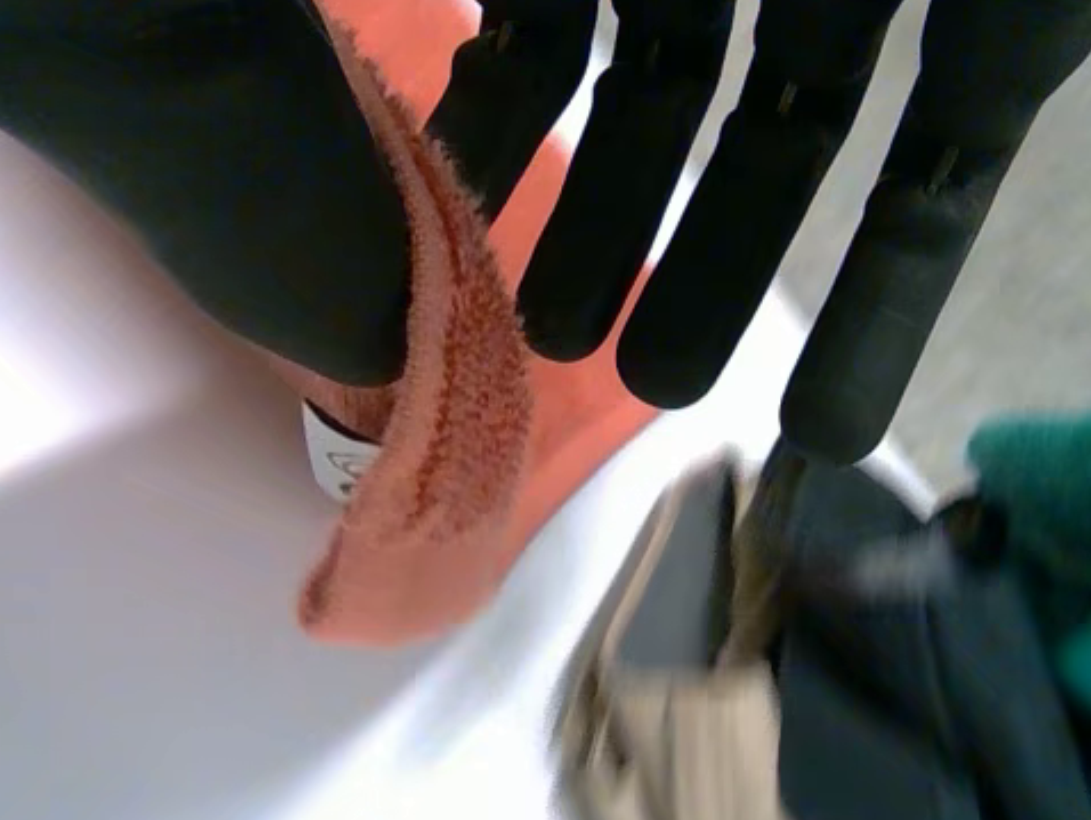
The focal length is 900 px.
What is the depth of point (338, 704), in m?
0.204
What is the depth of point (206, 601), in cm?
19.4
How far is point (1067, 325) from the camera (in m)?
0.555
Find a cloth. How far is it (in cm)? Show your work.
Pixel: (669, 738)
Edge pixels: (569, 809), (776, 737)
Size in the image = √((776 - 569)² + (809 - 737)²) = 219 px
Actual size ≈ 5.4 cm
Depth = focal length · actual size / size in the image = 900 · 5.4 / 219 = 22.2 cm
